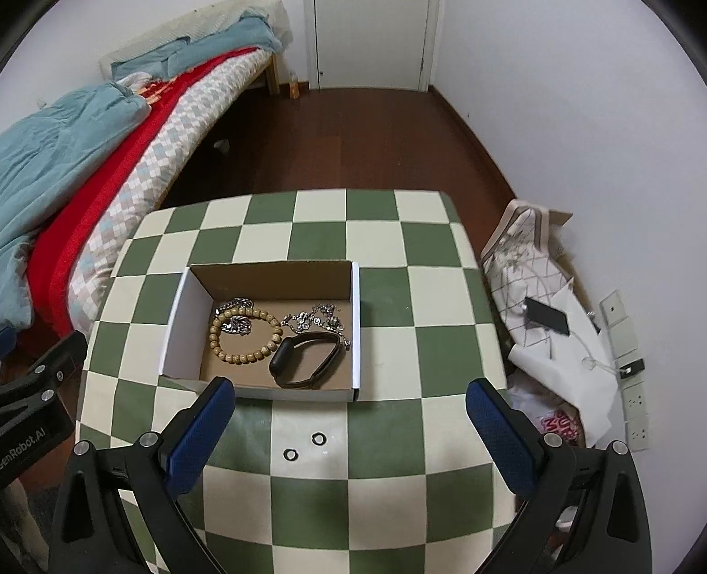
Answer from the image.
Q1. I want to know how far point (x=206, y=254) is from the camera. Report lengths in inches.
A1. Its depth is about 13.6 in.

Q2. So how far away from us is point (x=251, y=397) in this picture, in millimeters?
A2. Point (x=251, y=397) sits about 246 mm away.

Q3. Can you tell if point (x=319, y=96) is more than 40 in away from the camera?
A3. yes

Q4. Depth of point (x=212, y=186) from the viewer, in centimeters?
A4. It's about 108.9 cm away.

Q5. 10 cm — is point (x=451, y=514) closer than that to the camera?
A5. no

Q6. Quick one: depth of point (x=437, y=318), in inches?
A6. Roughly 11.9 in from the viewpoint.

